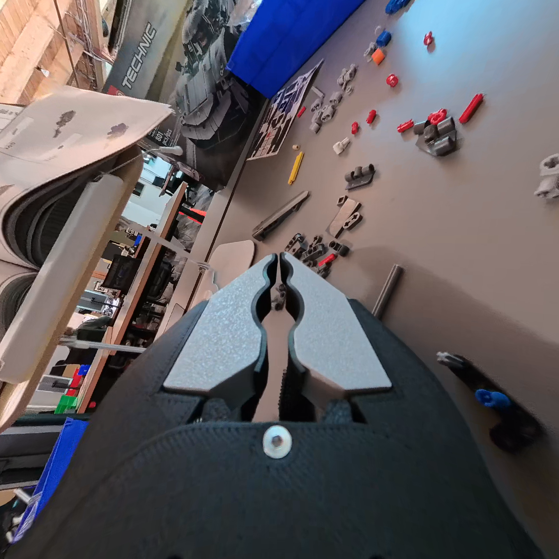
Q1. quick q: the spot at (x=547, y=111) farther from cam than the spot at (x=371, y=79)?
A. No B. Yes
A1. A. No

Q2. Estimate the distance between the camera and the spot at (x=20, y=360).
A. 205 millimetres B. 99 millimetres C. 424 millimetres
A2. A. 205 millimetres

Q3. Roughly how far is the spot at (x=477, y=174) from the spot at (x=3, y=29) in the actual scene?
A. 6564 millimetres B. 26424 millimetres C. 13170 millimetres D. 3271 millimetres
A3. A. 6564 millimetres

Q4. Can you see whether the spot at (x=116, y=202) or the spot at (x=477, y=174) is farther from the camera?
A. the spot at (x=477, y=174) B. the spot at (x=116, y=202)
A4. B. the spot at (x=116, y=202)

